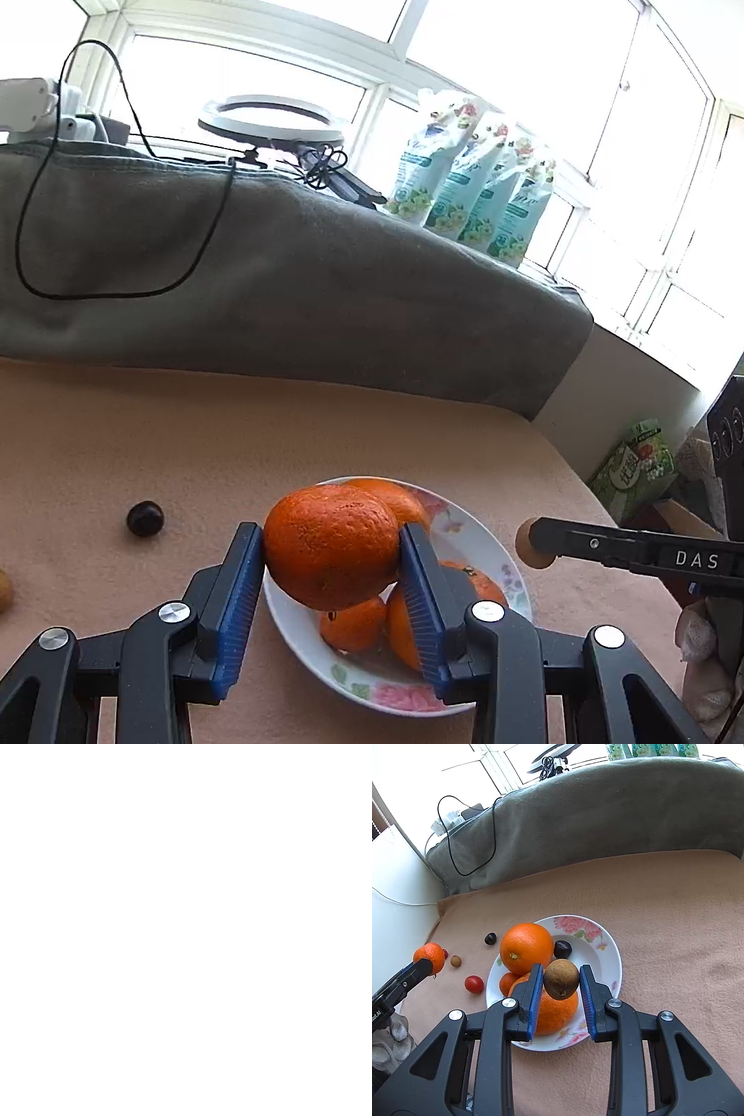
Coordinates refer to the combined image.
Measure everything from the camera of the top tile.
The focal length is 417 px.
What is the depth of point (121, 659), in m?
0.067
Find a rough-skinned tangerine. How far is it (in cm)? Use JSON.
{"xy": [330, 547], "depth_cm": 10.4}
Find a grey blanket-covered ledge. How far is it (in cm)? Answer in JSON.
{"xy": [237, 273], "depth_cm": 31.3}
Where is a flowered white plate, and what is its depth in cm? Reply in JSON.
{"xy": [477, 532], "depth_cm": 29.5}
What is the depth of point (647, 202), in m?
1.151
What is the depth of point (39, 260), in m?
0.249
